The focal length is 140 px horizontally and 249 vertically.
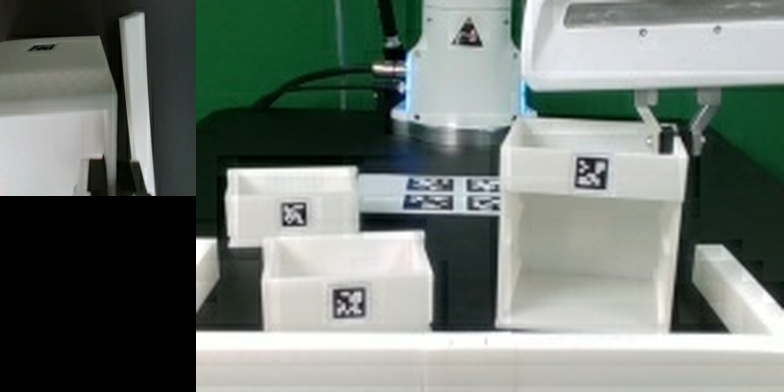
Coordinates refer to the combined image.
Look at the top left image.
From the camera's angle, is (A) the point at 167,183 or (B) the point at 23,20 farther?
(A) the point at 167,183

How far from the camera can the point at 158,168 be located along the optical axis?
0.216 metres

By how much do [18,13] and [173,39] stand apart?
0.193 meters

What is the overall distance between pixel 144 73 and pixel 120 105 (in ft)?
0.156

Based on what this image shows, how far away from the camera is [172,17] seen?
0.576 ft

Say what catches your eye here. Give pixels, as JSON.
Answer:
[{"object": "tag", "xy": [41, 48]}, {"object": "casing", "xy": [52, 79]}]

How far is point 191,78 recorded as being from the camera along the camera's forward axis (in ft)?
0.633

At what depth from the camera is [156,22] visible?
176mm

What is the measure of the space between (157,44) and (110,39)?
6.2cm

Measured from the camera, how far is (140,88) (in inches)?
6.22

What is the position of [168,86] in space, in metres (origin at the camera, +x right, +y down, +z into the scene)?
(0.096, -0.007, 0.193)

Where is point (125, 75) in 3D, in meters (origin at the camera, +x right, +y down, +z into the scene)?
(0.034, -0.015, 0.179)

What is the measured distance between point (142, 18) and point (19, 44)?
0.396ft

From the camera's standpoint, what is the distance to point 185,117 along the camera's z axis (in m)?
0.203

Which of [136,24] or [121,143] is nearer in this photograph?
[136,24]

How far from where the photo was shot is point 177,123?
20.4 centimetres

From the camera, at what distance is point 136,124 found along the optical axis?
167 mm

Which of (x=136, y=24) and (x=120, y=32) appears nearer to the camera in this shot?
(x=136, y=24)
